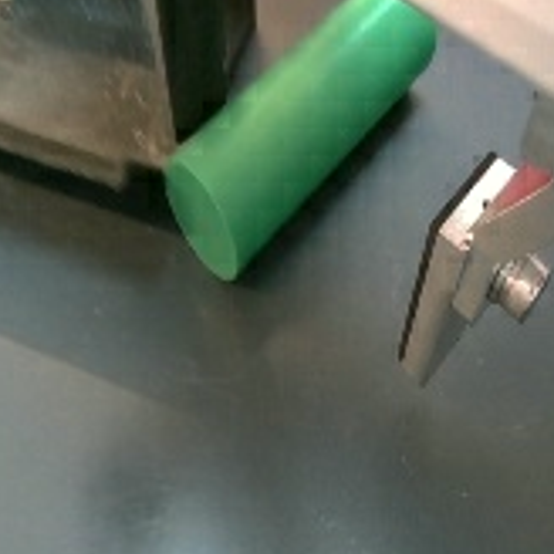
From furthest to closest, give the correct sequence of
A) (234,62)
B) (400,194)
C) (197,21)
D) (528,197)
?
1. (234,62)
2. (400,194)
3. (197,21)
4. (528,197)

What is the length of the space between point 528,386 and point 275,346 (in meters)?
0.075

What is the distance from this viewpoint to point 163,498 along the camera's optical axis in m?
0.138

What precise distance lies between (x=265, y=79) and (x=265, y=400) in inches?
2.87

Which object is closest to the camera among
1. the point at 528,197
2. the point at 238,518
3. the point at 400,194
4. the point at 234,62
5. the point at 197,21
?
the point at 528,197

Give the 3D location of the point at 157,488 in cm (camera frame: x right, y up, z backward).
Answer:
(-3.2, -4.3, -13.9)

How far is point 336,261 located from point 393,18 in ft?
0.209

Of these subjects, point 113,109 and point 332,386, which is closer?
point 332,386

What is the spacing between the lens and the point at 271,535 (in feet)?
0.439

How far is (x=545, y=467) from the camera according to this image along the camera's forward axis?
0.142m

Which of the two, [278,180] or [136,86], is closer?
[278,180]

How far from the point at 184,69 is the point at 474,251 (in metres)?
0.104

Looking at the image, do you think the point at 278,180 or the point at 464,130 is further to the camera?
the point at 464,130

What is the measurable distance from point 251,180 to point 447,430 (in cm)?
7.6

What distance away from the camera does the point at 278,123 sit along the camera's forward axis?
0.156 m

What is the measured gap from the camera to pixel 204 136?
0.499 ft

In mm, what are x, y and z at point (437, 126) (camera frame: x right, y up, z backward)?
(60, 42, -199)

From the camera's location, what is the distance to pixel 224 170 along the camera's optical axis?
0.147m

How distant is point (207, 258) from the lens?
0.163 meters

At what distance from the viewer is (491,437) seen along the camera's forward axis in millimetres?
146

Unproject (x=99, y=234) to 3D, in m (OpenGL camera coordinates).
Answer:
(-0.059, 0.010, -0.176)

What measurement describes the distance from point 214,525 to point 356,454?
41 mm

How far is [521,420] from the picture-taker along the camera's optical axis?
0.148 m
